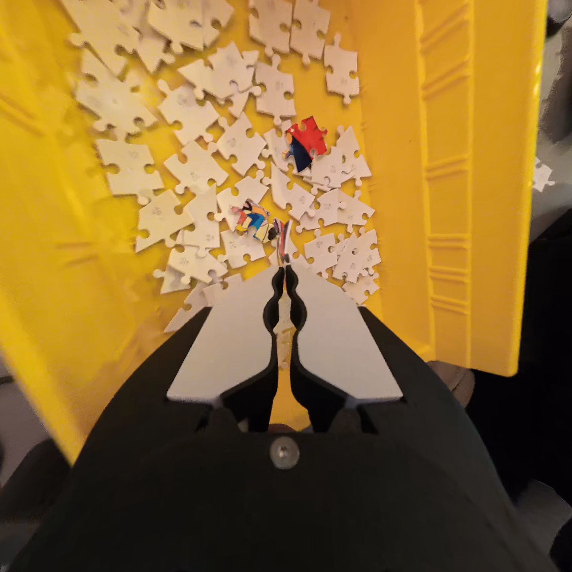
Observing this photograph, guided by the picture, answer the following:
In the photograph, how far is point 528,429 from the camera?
0.275 meters

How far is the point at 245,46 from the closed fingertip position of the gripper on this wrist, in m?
0.142

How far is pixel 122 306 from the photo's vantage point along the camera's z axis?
113mm

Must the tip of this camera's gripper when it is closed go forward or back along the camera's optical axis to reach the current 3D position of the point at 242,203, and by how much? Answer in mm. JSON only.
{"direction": "forward", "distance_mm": 23}

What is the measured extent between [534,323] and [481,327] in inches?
6.74

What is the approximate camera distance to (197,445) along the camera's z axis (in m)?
0.050

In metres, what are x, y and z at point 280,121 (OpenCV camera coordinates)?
(-0.004, -0.111, 0.162)

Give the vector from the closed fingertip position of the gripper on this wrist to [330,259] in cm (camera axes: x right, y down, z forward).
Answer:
(3.6, -1.2, 5.5)

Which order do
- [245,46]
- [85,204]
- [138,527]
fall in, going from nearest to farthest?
[138,527]
[85,204]
[245,46]

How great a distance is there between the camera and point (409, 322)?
0.212m

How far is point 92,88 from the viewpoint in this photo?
0.415 feet

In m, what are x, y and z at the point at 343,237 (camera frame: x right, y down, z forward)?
(0.048, -0.040, 0.199)

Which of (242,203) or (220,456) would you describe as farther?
(242,203)

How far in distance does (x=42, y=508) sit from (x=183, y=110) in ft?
0.775

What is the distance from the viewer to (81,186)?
10.8cm

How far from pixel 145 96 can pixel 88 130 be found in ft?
0.120

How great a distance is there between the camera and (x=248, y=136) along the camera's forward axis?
162mm

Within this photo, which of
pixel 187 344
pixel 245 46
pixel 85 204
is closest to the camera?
pixel 187 344

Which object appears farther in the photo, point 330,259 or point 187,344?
point 330,259

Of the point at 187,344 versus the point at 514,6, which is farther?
the point at 514,6

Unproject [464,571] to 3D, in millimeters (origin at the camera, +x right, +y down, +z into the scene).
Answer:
(27, 43, 36)

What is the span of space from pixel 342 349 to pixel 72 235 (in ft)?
0.351

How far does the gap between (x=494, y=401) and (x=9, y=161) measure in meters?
0.457

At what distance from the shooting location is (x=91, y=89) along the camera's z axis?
126 mm

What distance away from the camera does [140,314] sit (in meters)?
0.131

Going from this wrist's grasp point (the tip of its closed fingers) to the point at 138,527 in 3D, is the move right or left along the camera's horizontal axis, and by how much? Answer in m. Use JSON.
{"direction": "left", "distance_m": 0.025}

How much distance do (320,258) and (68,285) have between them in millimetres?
154
